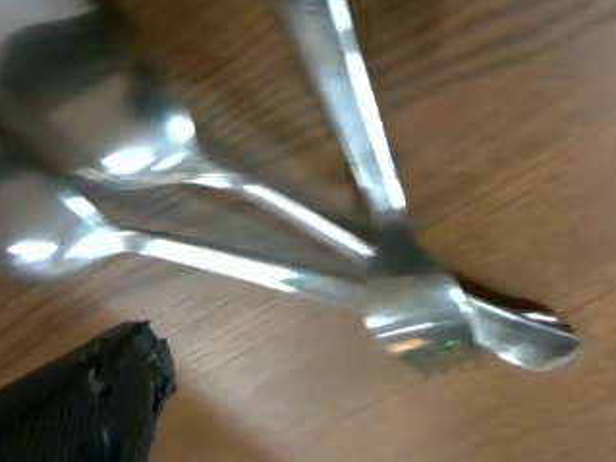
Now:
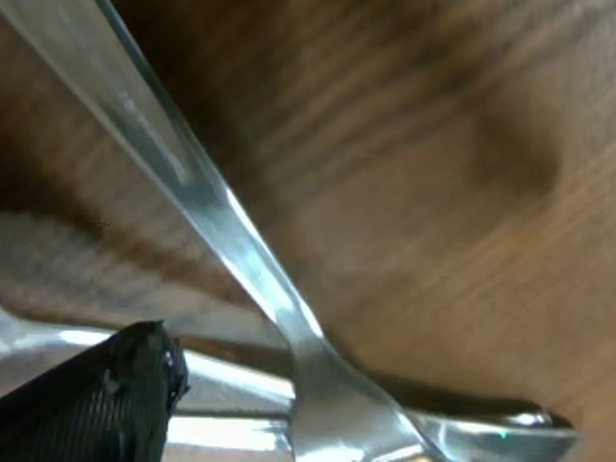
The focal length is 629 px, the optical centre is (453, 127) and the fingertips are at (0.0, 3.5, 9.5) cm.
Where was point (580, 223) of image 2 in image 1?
[611, 155]
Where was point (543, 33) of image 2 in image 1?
out of view
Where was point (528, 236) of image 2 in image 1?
[569, 160]
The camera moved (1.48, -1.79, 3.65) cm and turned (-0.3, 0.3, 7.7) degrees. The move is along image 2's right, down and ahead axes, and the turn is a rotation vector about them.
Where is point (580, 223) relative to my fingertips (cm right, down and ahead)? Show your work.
Match in image 1: (611, 155)
Lens distortion: small
With the camera's turn undone = (611, 155) rotated by (0.3, -0.3, -7.7) degrees = (610, 131)
Parallax in y = 131 - 223 = -92 px
Pixels from centre = 131 - 127 = 4 px
Depth = (focal length * move down - pixels from centre * move ahead) / parallax = (629 * (-1.79) - 4 * 3.65) / (-92) = (-1125.91 - 14.6) / (-92) = -1140.51 / (-92) = 12.4 cm
Right of the camera = (x - centre x) * depth / focal length = (580 - 453) * 12.4 / 629 = 2.5 cm
Down from the camera = (y - centre y) * depth / focal length = (223 - 127) * 12.4 / 629 = 1.9 cm
Offset = (right, down, depth) - fingertips = (2.5, 1.9, 12.4) - (0.0, 3.5, 9.5) = (2.5, -1.6, 2.9) cm
Between the fingers? no
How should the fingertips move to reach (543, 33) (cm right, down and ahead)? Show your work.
Match in image 1: out of view, so can't triangulate
Depth by eye ≈ 10.1 cm
Right of the camera = (x - centre x) * depth / focal length = (543 - 453) * 10.1 / 629 = 1.4 cm
Down from the camera = (y - centre y) * depth / focal length = (33 - 127) * 10.1 / 629 = -1.5 cm
Offset = (right, down, depth) - fingertips = (1.4, -1.5, 10.1) - (0.0, 3.5, 9.5) = (1.4, -5.0, 0.6) cm
Between the fingers? no
